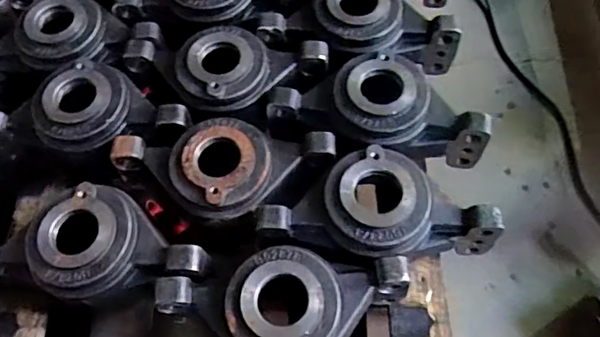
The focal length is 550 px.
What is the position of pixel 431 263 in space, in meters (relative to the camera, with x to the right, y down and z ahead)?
(0.135, 0.097, 0.565)

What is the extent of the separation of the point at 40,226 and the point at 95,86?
15.8cm

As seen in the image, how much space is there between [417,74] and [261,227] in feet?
0.727

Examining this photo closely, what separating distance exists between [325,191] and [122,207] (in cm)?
19.2

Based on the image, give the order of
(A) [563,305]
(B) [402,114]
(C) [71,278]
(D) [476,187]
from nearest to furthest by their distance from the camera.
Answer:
(C) [71,278] < (B) [402,114] < (A) [563,305] < (D) [476,187]

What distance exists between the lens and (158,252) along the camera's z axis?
0.506 meters

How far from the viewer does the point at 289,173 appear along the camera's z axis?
54.5 cm

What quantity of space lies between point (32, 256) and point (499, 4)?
714 millimetres

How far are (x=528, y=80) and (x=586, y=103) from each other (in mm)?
105

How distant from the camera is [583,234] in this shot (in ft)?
2.168

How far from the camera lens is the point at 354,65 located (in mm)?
567

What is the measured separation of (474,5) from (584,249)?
385mm

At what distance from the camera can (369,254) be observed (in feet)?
1.637

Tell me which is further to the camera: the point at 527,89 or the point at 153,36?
the point at 527,89

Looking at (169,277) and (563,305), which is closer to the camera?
(169,277)

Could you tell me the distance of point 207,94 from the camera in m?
0.567

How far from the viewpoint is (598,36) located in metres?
0.787

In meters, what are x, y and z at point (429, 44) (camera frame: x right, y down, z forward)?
(0.144, -0.139, 0.612)

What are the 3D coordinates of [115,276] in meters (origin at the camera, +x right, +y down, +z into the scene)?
(-0.168, 0.099, 0.496)

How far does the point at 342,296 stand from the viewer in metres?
0.477

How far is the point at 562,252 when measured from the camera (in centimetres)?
66.1

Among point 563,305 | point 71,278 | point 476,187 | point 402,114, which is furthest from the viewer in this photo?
point 476,187

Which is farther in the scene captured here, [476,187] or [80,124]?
[476,187]
